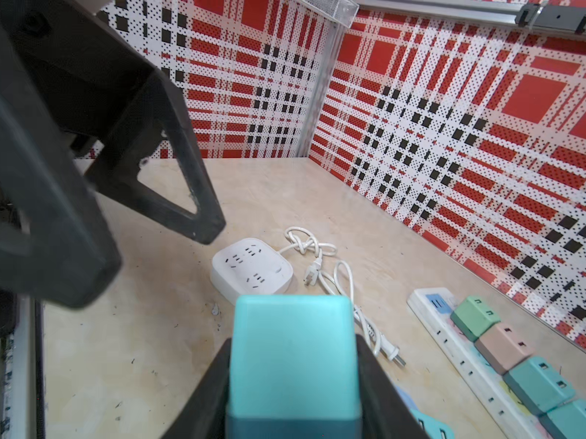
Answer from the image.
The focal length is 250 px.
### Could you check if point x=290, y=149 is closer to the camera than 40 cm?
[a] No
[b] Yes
[a]

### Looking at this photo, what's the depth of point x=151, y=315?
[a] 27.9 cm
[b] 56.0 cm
[a]

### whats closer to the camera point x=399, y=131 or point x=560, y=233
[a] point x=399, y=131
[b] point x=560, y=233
[b]

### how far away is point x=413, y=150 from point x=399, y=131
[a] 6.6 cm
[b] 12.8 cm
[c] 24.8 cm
[a]

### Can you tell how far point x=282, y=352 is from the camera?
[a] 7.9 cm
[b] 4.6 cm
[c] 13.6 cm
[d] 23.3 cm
[a]

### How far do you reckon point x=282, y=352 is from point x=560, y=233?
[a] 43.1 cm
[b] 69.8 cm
[b]

